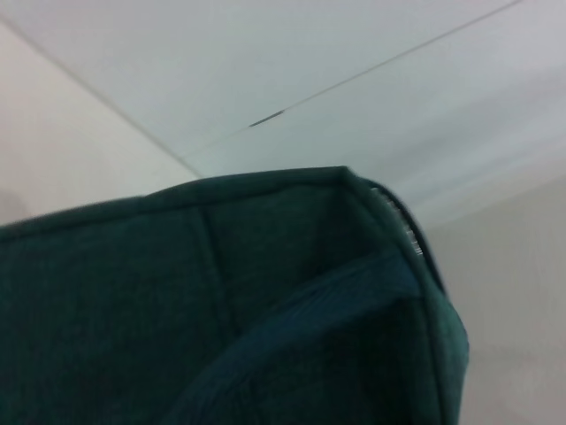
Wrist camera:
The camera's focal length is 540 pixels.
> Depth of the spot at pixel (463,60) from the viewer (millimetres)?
659
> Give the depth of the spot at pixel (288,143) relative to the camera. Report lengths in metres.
0.721
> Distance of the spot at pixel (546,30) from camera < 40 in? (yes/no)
Yes
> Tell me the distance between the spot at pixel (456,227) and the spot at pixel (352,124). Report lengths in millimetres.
890
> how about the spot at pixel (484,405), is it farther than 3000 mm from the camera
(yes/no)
No
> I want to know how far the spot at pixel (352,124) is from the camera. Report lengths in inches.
28.7
